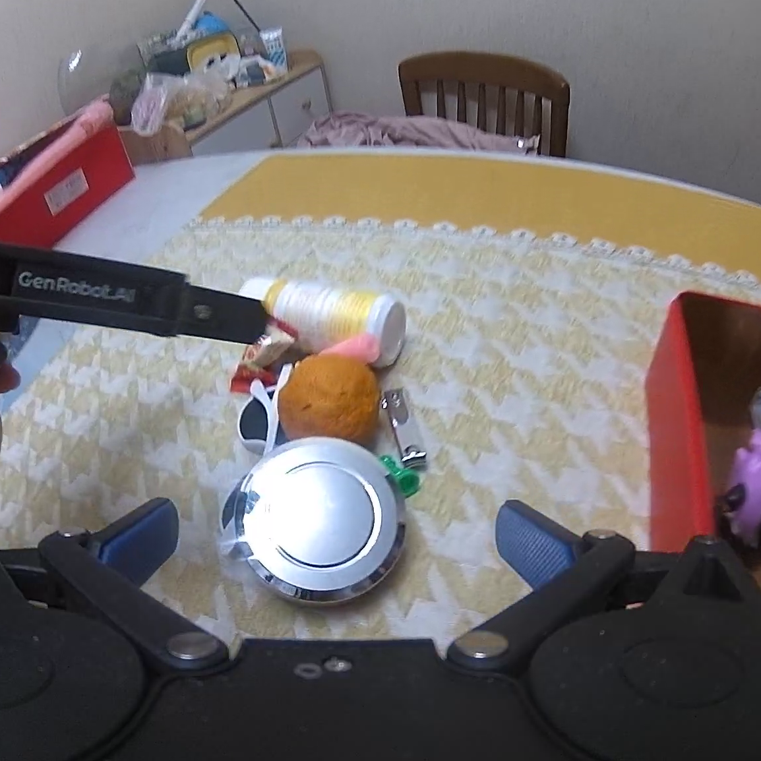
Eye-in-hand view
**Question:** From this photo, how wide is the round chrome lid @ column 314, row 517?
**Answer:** I'd say 0.074 m.

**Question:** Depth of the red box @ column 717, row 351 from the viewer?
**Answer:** I'd estimate 0.239 m.

